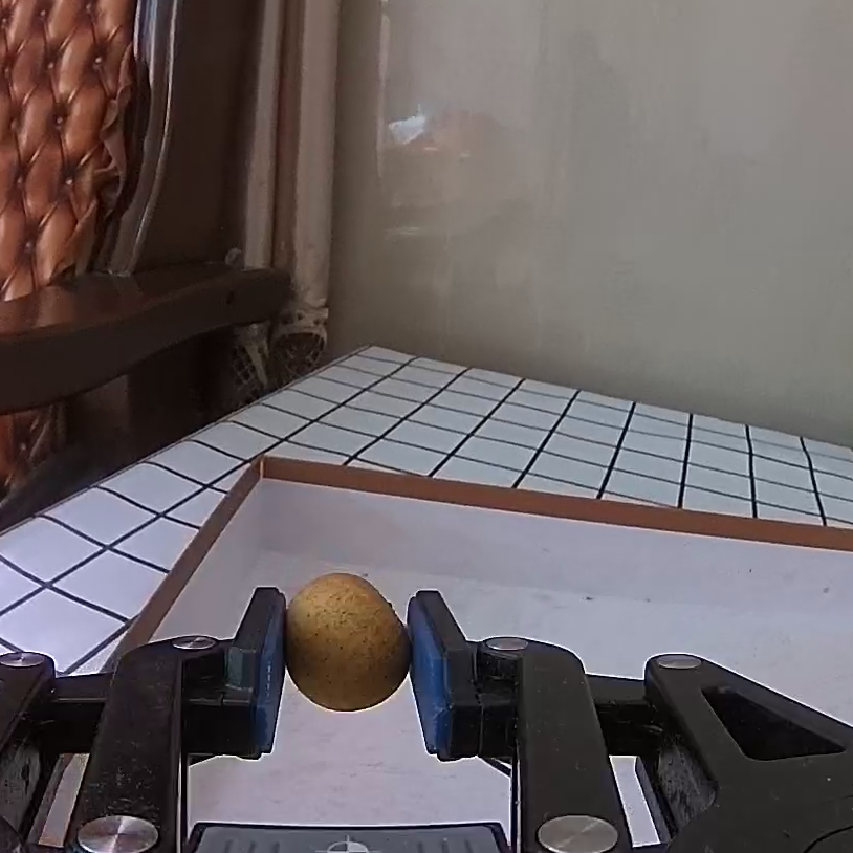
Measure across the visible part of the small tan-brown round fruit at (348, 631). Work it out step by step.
Actual span ≈ 2.5 cm
Edges: (348, 573), (348, 712)
Span in pixels = 712 - 573 = 139 px
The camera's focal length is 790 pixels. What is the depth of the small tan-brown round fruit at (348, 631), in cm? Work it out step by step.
Depth = focal length × actual span / span in pixels = 790 × 2.5 / 139 = 14.2 cm
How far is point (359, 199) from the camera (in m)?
0.701
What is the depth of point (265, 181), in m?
0.674
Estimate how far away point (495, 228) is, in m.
0.653
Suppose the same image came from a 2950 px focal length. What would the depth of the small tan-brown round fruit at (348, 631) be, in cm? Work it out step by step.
Depth = focal length × actual span / span in pixels = 2950 × 2.5 / 139 = 53.1 cm
